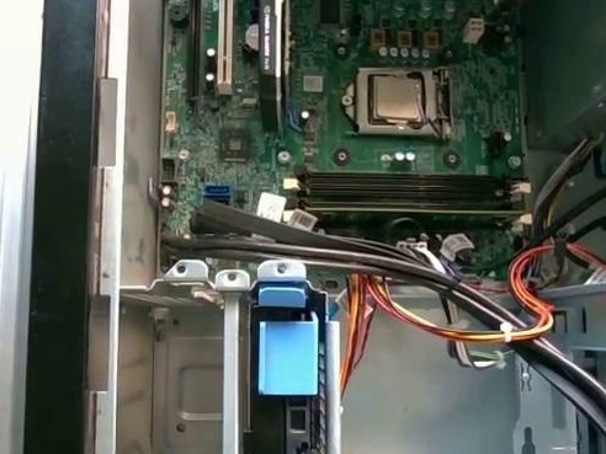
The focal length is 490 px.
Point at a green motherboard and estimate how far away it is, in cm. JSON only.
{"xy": [395, 101], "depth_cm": 32.5}
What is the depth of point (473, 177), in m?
0.321
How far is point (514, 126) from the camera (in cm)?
33.4
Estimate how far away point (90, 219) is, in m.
0.158
